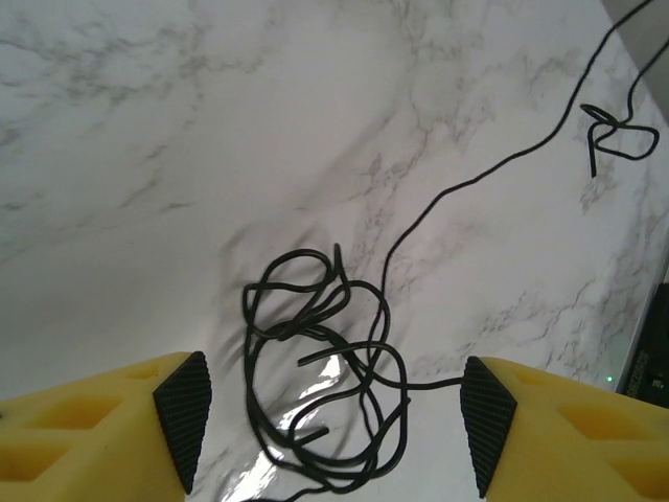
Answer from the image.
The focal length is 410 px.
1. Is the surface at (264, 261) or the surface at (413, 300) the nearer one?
The surface at (264, 261)
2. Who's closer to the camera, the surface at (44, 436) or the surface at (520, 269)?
The surface at (44, 436)
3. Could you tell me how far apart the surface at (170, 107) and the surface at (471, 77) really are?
Around 18.3 cm
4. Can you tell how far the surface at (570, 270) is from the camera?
Around 27.7 cm
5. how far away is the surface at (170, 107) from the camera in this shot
Around 15.8 cm
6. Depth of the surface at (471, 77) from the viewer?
Around 25.1 cm
